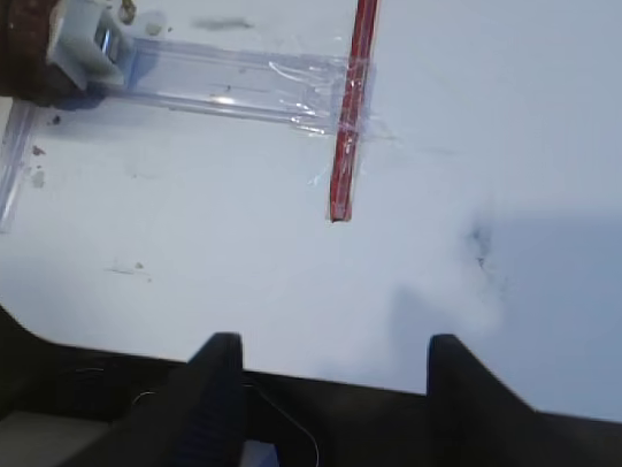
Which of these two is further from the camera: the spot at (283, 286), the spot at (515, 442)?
the spot at (283, 286)
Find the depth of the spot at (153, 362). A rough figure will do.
0.28 m
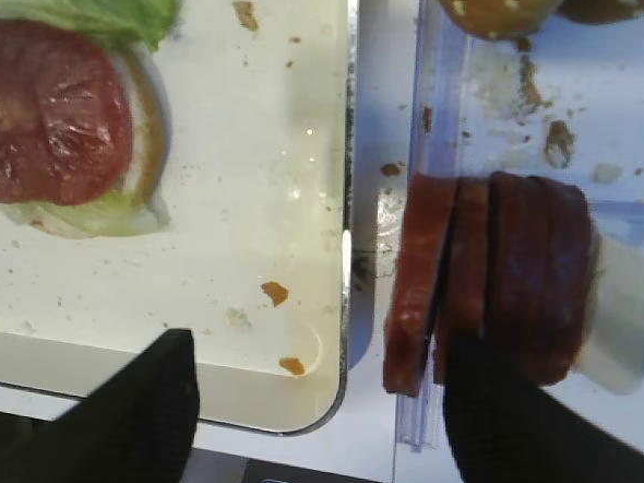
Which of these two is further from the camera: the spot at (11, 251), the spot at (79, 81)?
the spot at (11, 251)
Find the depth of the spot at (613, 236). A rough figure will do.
0.18 m
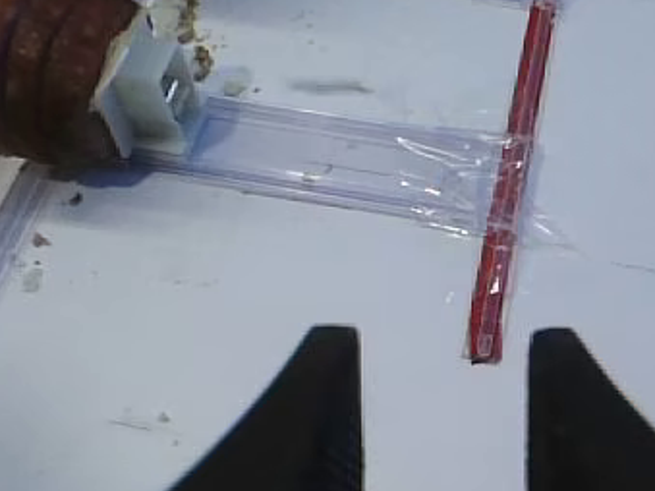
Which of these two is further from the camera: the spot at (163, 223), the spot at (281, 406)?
the spot at (163, 223)
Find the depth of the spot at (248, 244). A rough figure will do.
0.33 m
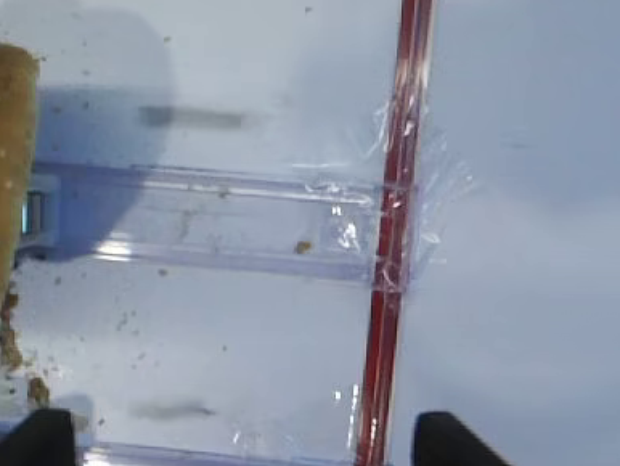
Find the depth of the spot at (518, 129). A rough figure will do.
0.28 m
